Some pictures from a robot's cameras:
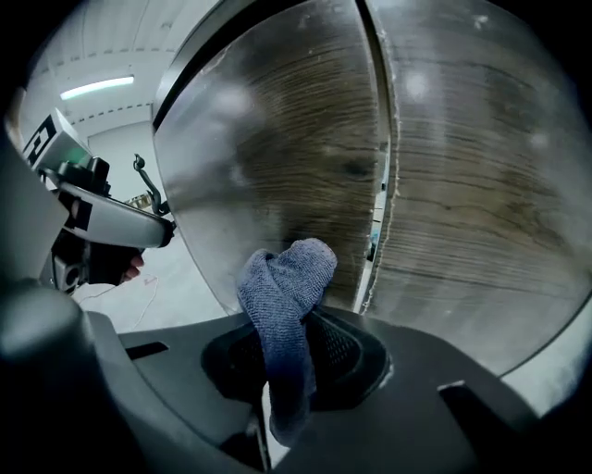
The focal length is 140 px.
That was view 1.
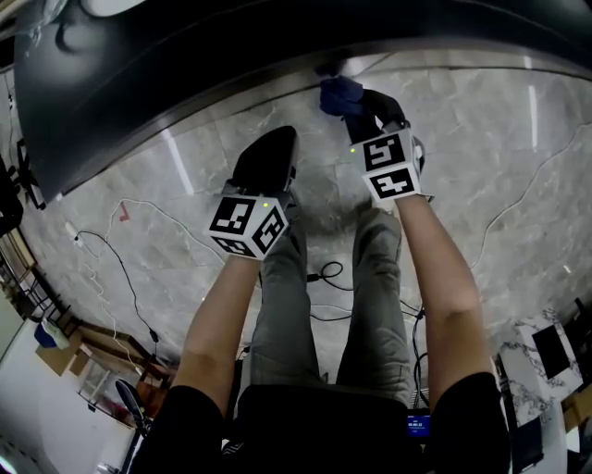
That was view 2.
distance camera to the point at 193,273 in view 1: 81.6cm
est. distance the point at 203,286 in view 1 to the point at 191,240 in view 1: 66.2cm
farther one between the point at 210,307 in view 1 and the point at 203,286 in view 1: The point at 203,286 in view 1
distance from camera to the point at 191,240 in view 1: 24.1cm
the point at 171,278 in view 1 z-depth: 77.4cm
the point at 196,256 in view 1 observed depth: 26.8cm
